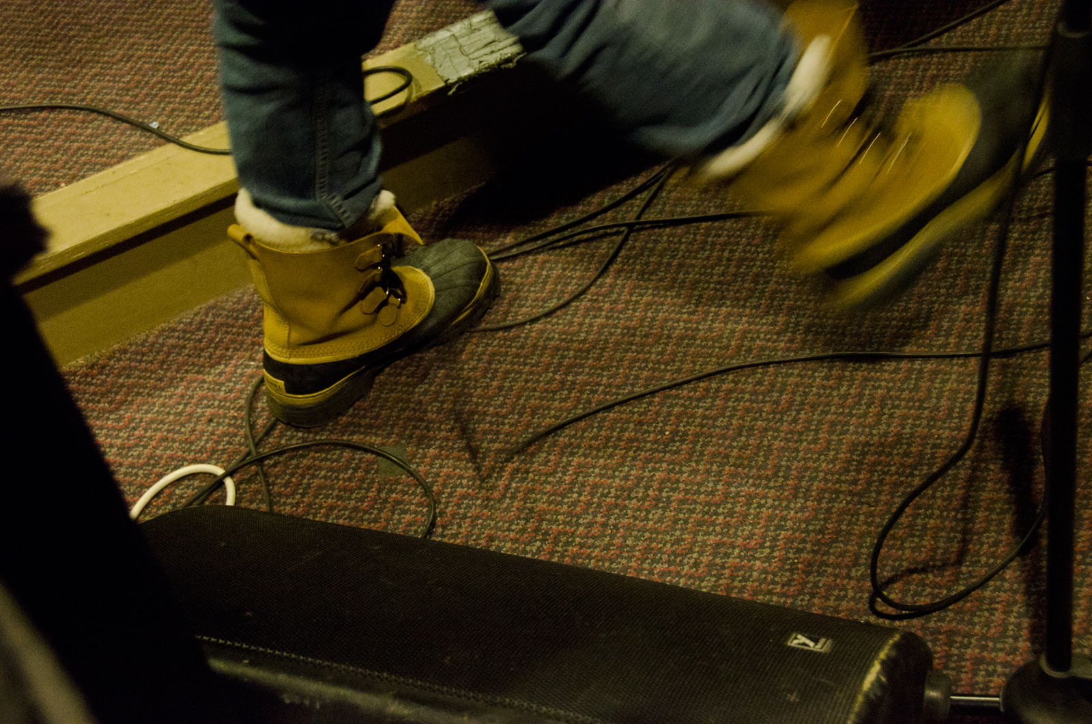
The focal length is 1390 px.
> From where this photo was taken, how far away is the yellow leather boot near <353, 303>? (Unit: feet)
5.2 ft
> From where this photo was taken, how far away is the white cable near <178, 476>? (Unit: feet)
5.2 ft
> From where this photo was taken, how far away is the wooden beam on floor? (Unit: feet)
5.4 ft
